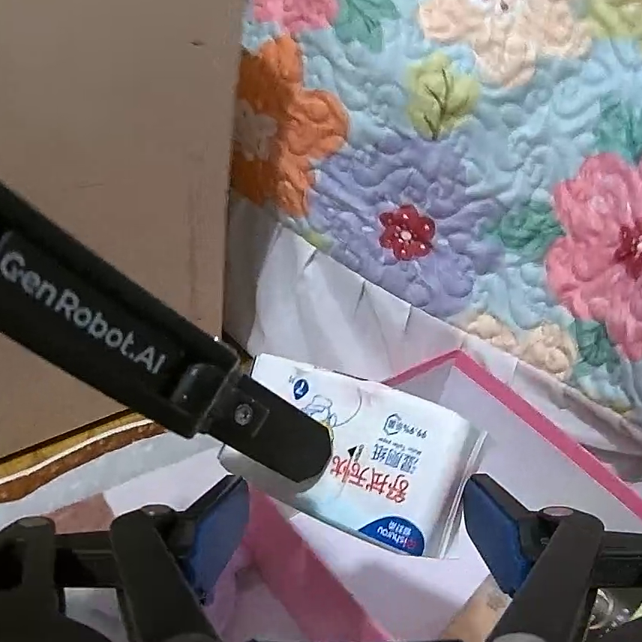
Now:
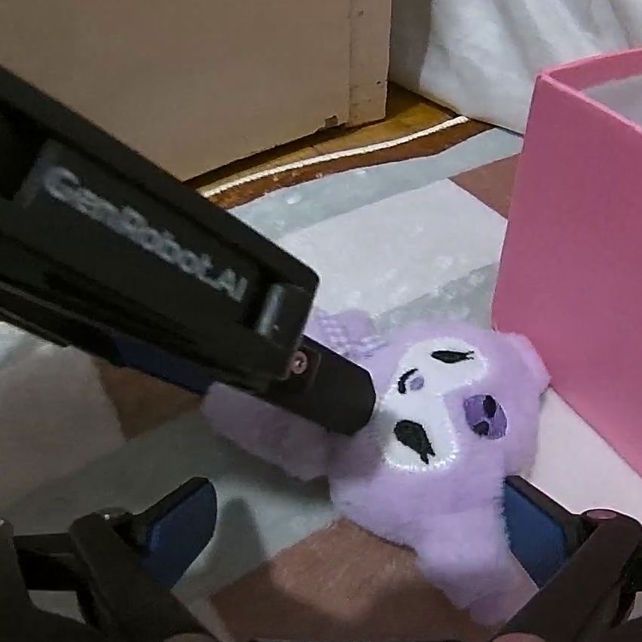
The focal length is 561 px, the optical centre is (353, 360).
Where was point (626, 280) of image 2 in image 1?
[274, 549]
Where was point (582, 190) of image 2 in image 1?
[254, 507]
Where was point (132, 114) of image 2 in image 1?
[54, 389]
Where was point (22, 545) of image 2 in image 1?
on the gripper
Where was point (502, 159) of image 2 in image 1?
hidden
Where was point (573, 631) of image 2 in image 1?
on the gripper
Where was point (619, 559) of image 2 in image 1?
on the gripper
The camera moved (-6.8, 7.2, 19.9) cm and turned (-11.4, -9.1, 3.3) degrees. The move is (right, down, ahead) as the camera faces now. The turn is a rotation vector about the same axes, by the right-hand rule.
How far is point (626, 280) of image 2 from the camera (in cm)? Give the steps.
Same point in image 1: (274, 549)
Lens distortion: too large to triangulate
Depth by eye ≈ 14.5 cm
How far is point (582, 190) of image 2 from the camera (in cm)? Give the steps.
Same point in image 1: (254, 507)
Lens distortion: too large to triangulate
Depth by eye ≈ 14.3 cm
